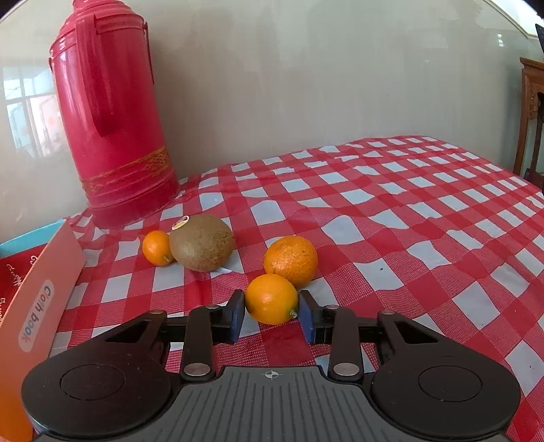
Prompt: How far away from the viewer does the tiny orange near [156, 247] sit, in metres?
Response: 0.211 m

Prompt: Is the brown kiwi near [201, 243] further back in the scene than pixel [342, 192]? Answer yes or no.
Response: no

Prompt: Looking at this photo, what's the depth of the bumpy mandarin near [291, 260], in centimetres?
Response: 16.9 cm

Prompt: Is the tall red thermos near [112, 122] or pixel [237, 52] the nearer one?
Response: the tall red thermos near [112, 122]

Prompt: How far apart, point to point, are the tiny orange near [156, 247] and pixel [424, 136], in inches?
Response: 24.6 in

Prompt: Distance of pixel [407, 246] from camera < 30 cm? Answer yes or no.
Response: yes

